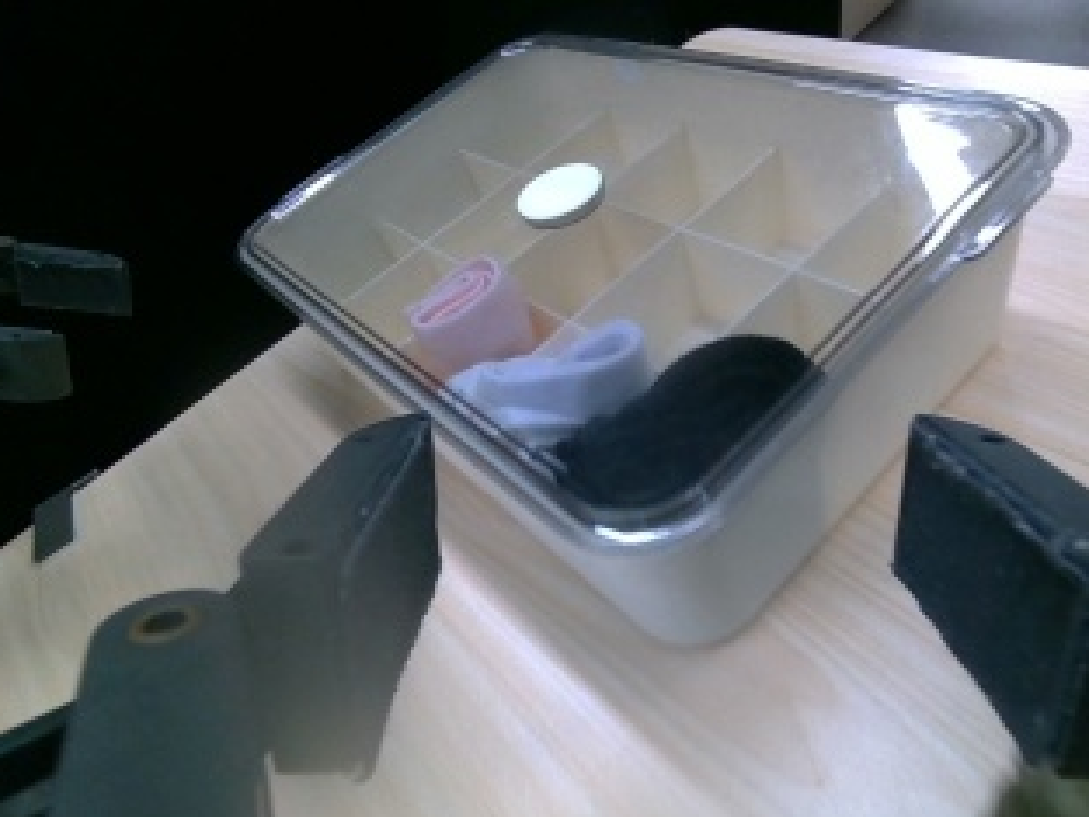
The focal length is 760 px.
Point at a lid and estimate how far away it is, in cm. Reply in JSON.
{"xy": [610, 255], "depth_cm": 36.1}
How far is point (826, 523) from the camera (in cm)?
24.1
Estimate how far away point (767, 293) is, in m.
0.266
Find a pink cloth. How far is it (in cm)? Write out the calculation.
Position in the image: (471, 314)
Opposite edges: (422, 344), (518, 296)
Size in pixels = sqrt((518 - 422)^2 + (344 - 296)^2) = 107 px
True size: about 3.9 cm
Distance from the camera = focal length * true size / size in pixels = 760 * 3.9 / 107 = 27.7 cm
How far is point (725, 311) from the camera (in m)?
0.320
